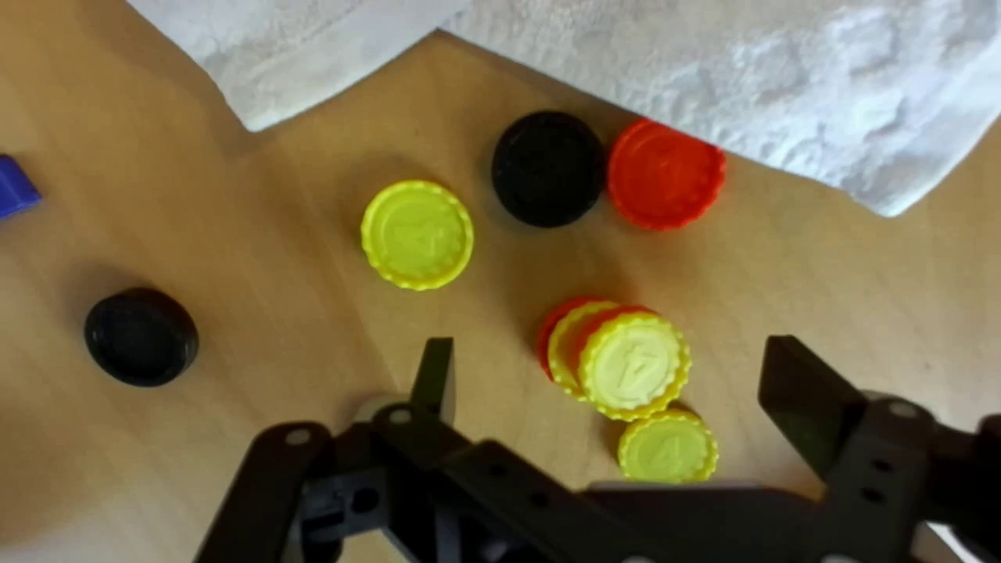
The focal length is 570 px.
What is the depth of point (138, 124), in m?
0.161
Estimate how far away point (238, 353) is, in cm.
18.4
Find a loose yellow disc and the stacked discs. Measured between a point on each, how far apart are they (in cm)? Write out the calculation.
Loose yellow disc: pixel (668, 450), depth ≈ 18.6 cm
Stacked discs: pixel (635, 367), depth ≈ 15.9 cm
Offset in the image plane ≈ 3.5 cm
Depth offset = 18.6 - 15.9 = 2.7 cm
Total distance = sqrt(offset in the image plane^2 + depth offset^2) = sqrt(3.5^2 + 2.7^2) = 4.4 cm
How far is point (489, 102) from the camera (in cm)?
15.5
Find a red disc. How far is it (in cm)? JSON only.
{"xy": [665, 174], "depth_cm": 15.7}
